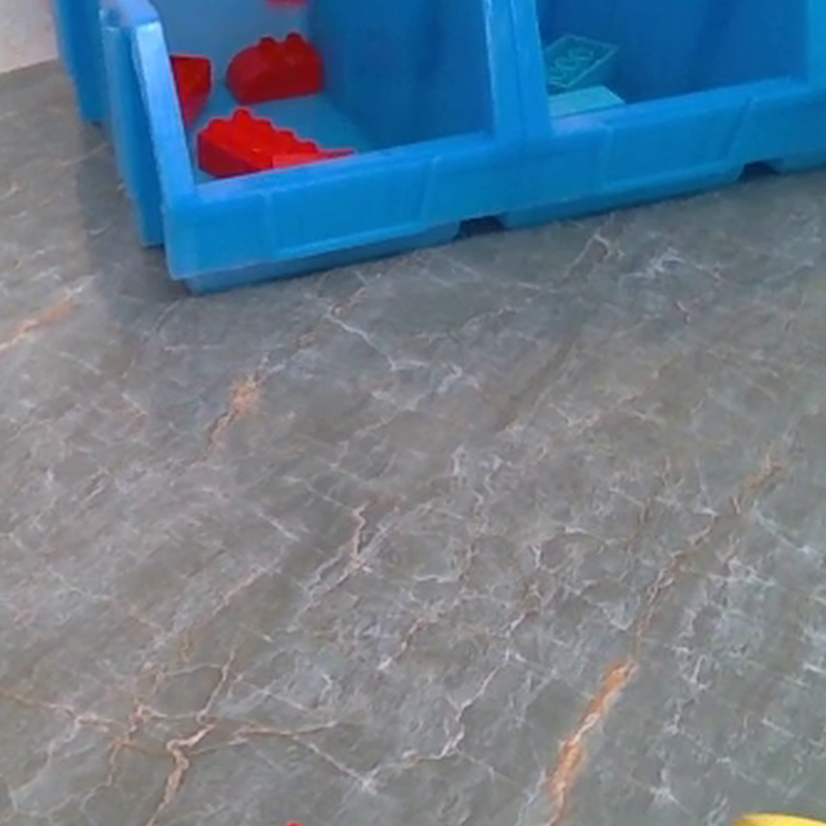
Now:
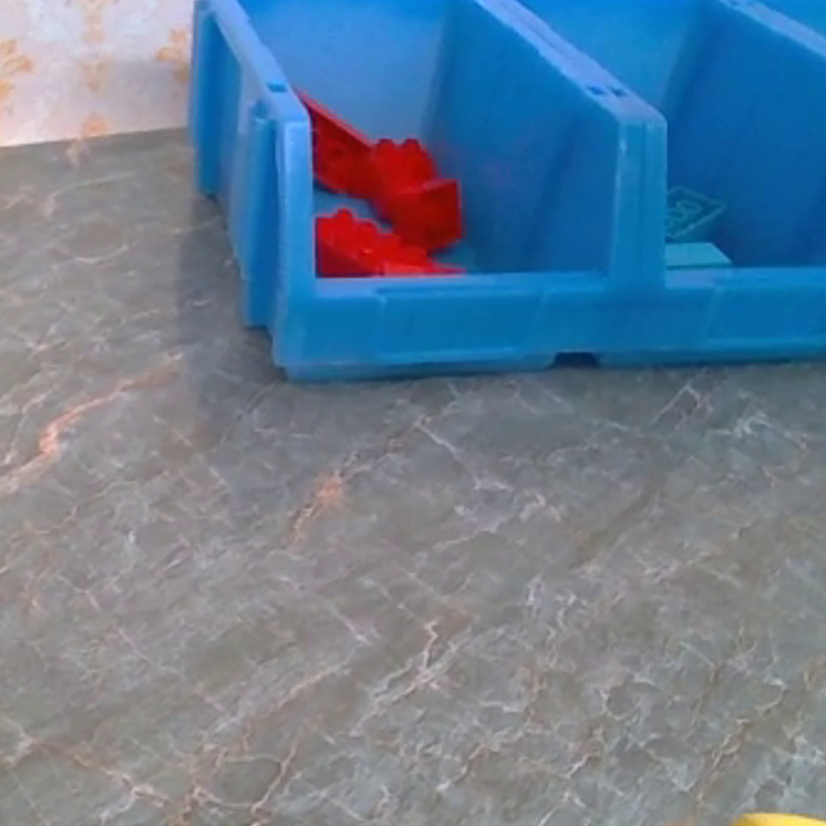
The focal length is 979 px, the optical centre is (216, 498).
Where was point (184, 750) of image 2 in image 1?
[124, 672]
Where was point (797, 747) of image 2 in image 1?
[731, 570]
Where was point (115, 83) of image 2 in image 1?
out of view
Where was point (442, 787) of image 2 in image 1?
[384, 666]
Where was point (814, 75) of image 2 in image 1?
out of view
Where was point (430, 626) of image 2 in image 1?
[357, 512]
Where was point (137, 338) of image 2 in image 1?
[36, 277]
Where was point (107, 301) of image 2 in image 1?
[2, 245]
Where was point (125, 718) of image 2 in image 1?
[61, 651]
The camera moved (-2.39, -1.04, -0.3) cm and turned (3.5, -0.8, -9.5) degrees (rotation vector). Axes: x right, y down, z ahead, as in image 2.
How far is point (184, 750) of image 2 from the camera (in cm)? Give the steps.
Match in image 1: (124, 672)
Lens distortion: small
With the camera's turn undone = (124, 672) rotated by (-3.5, 0.8, 9.5) degrees = (104, 717)
Disparity in x = 104 - 184 = -80 px
Pixels from centre = 104 - 216 = -112 px
Depth = (focal length * move right - pixels from centre * move ahead) / disparity = (979 * (-2.39) - (-112) * (-0.3)) / (-80) = (-2339.81 - 33.6) / (-80) = -2373.41 / (-80) = 29.7 cm
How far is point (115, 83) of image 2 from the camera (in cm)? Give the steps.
Match in image 1: out of view, so can't triangulate
Depth by eye: about 62.3 cm
